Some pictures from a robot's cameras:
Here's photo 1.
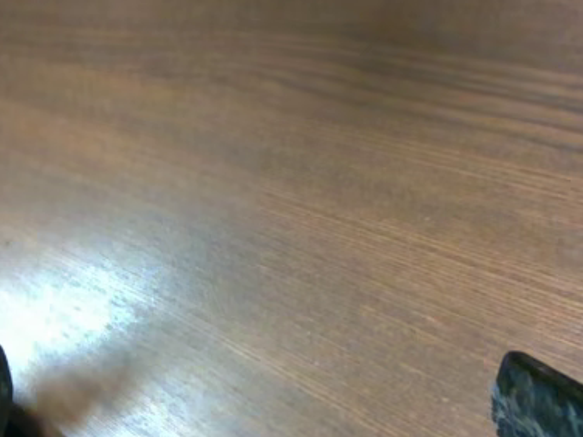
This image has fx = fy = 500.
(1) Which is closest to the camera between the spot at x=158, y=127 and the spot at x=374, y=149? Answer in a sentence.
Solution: The nearer to the camera, of the spot at x=158, y=127 and the spot at x=374, y=149, is the spot at x=374, y=149.
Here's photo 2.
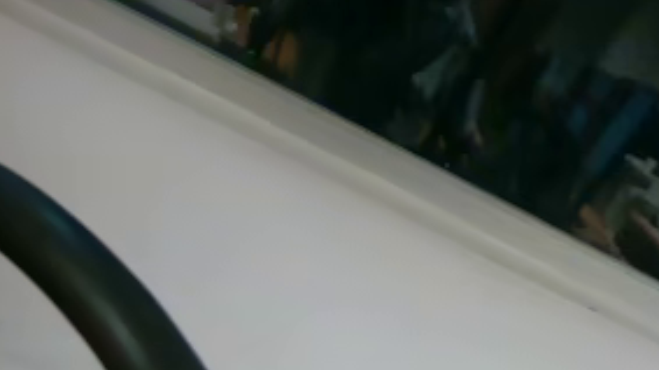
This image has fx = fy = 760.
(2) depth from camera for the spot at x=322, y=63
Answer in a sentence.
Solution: The photo places the spot at x=322, y=63 at a depth of 585 mm.
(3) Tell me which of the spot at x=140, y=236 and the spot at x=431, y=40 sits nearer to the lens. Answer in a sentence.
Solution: For the spot at x=140, y=236 versus the spot at x=431, y=40, closer to the camera is the spot at x=140, y=236.
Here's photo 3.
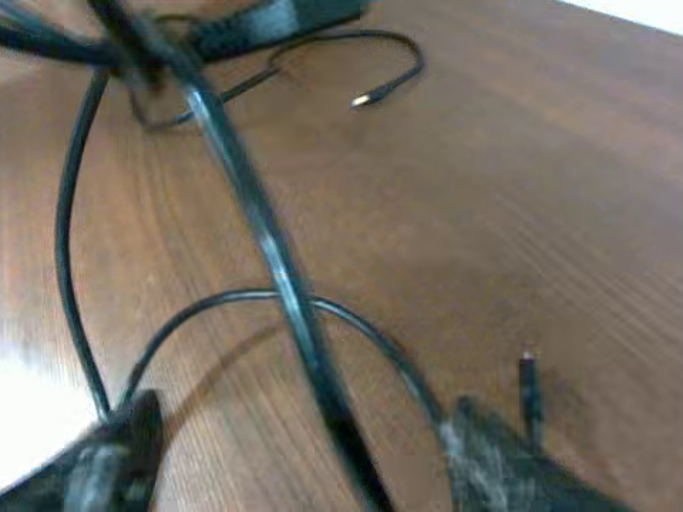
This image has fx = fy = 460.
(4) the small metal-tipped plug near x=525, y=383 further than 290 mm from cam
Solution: No
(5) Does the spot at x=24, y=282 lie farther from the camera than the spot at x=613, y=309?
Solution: Yes
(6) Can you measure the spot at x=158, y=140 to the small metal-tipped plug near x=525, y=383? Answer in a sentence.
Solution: The vector from the spot at x=158, y=140 to the small metal-tipped plug near x=525, y=383 has a length of 345 mm.
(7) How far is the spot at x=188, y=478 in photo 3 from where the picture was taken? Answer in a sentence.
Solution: Relative to the camera, the spot at x=188, y=478 in photo 3 sits at a depth of 199 mm.
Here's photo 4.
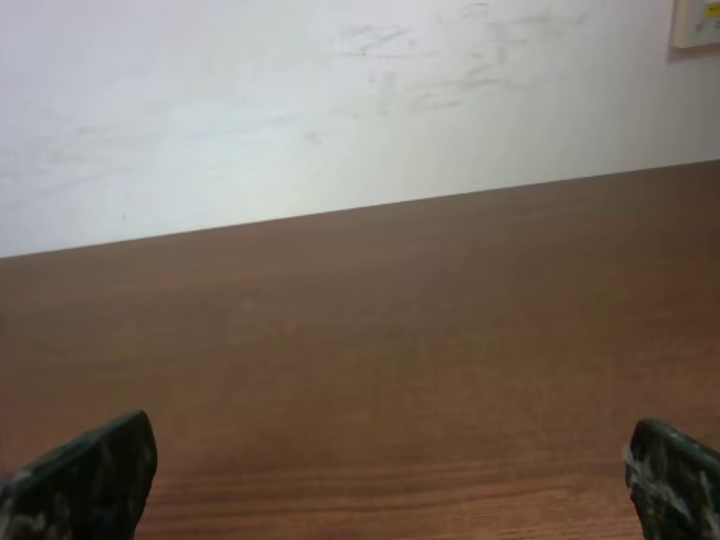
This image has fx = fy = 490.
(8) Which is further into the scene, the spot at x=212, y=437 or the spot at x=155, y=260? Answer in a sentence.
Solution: Given the spot at x=212, y=437 and the spot at x=155, y=260, the farther one from the lens is the spot at x=155, y=260.
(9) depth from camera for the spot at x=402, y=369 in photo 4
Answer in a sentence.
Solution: Along the camera's viewing axis, the spot at x=402, y=369 in photo 4 is 360 mm out.
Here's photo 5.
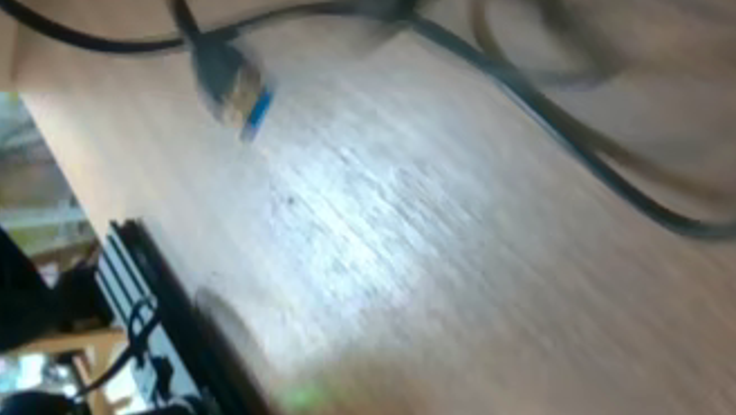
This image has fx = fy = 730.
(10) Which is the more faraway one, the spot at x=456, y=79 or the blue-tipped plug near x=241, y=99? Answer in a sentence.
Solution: Of the spot at x=456, y=79 and the blue-tipped plug near x=241, y=99, the one farther from the camera is the blue-tipped plug near x=241, y=99.
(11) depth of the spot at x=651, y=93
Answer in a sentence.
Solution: From the look of it, the spot at x=651, y=93 is 263 mm from the camera.
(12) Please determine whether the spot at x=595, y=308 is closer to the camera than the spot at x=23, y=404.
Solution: Yes
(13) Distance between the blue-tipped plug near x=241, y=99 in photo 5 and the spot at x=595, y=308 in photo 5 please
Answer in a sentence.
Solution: Measured in 3D, the distance from the blue-tipped plug near x=241, y=99 in photo 5 to the spot at x=595, y=308 in photo 5 is 253 mm.
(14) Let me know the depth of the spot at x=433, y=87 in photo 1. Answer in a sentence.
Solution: From where the picture was taken, the spot at x=433, y=87 in photo 1 is about 285 mm away.
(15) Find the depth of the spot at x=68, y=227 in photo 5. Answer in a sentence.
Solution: The distance between the lens and the spot at x=68, y=227 in photo 5 is 2559 mm.
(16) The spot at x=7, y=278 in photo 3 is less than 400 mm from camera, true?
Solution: Yes
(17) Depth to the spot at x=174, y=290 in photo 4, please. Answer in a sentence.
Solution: The spot at x=174, y=290 in photo 4 sits 531 mm from the camera.
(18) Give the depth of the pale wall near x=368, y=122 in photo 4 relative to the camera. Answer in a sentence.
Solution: The pale wall near x=368, y=122 in photo 4 is at a depth of 577 mm.
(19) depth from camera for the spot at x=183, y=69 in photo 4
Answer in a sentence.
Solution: From the lens, the spot at x=183, y=69 in photo 4 is about 558 mm away.
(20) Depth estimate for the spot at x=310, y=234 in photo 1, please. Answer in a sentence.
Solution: Seen from the camera, the spot at x=310, y=234 in photo 1 lies at a depth of 313 mm.
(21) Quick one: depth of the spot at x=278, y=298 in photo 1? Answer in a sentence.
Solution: The camera is separated from the spot at x=278, y=298 in photo 1 by 320 mm.
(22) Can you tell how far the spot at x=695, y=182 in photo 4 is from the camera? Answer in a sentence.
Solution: In camera coordinates, the spot at x=695, y=182 in photo 4 has a depth of 538 mm.
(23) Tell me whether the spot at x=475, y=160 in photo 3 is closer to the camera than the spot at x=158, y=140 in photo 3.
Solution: Yes
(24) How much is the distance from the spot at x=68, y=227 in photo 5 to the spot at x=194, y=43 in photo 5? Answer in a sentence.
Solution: In the real scene, the spot at x=68, y=227 in photo 5 and the spot at x=194, y=43 in photo 5 are separated by 2304 mm, point to point.
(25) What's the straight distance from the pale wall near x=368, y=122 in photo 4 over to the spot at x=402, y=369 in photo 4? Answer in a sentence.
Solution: The distance separating the pale wall near x=368, y=122 in photo 4 and the spot at x=402, y=369 in photo 4 is roughly 331 mm.
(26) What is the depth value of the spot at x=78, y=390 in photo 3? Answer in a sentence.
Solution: The distance between the lens and the spot at x=78, y=390 in photo 3 is 236 mm.
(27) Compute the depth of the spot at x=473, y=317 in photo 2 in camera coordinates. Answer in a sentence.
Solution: The photo places the spot at x=473, y=317 in photo 2 at a depth of 541 mm.
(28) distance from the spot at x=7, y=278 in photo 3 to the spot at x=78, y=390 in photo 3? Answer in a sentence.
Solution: The distance of the spot at x=7, y=278 in photo 3 from the spot at x=78, y=390 in photo 3 is about 127 mm.
